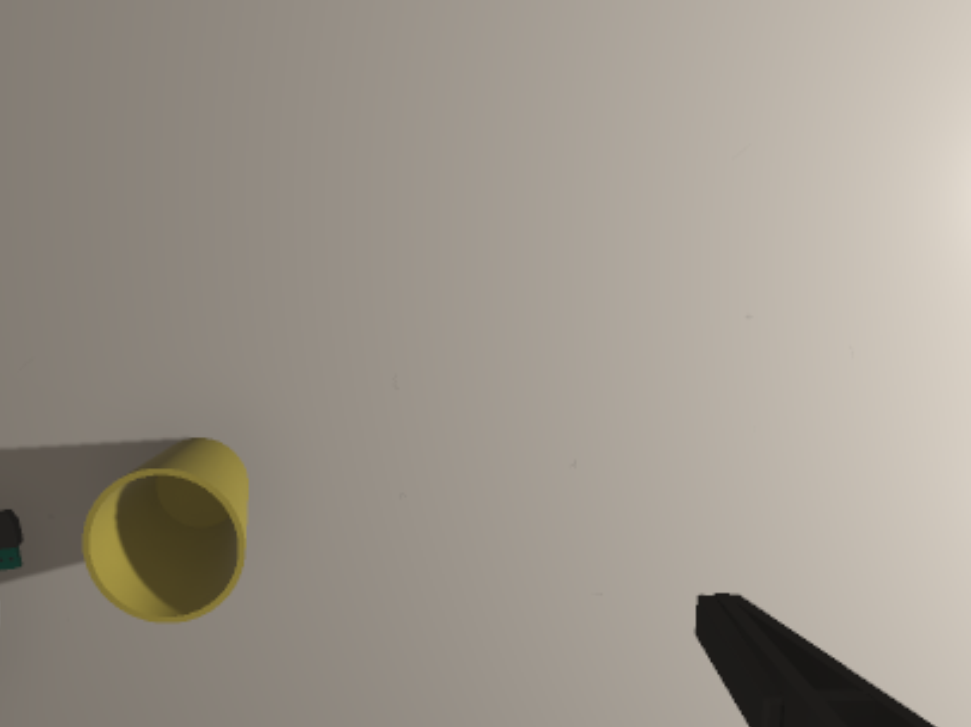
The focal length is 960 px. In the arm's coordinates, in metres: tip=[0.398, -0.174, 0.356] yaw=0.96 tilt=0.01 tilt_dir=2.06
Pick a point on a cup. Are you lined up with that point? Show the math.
Cup: pixel (171, 532)
Where the gripper would land: (377, 256)
Error right in the picture: about -0.104 m
Error up in the picture: about -0.136 m
Picture right, in the arm's axes = (cos(yaw), sin(yaw)) = (cos(0.96), sin(0.96)) = (0.574, 0.819)
Picture up, in the arm's axes = (-sin(yaw), cos(yaw)) = (-0.819, 0.574)
Move = error right * picture right + error up * picture up = -0.104 * (0.574, 0.819) + (-0.136) * (-0.819, 0.574) = (0.052, -0.163) m
New position = tip + move = (0.398, -0.174) + (0.052, -0.163) = (0.450, -0.337) m
Length of the move = sqrt(0.052^2 + (-0.163)^2) = 0.171 m
Lined up (within 0.02 m)? 0.171 >= 0.02, so no
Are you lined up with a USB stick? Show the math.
USB stick: pixel (3, 539)
Where the gripper would land: (377, 256)
Error right in the picture: about -0.191 m
Error up in the picture: about -0.142 m
Picture right, in the arm's axes = (cos(yaw), sin(yaw)) = (cos(0.96), sin(0.96)) = (0.574, 0.819)
Picture up, in the arm's axes = (-sin(yaw), cos(yaw)) = (-0.819, 0.574)
Move = error right * picture right + error up * picture up = -0.191 * (0.574, 0.819) + (-0.142) * (-0.819, 0.574) = (0.007, -0.238) m
New position = tip + move = (0.398, -0.174) + (0.007, -0.238) = (0.405, -0.412) m
Length of the move = sqrt(0.007^2 + (-0.238)^2) = 0.238 m
Lined up (within 0.02 m)? 0.238 >= 0.02, so no
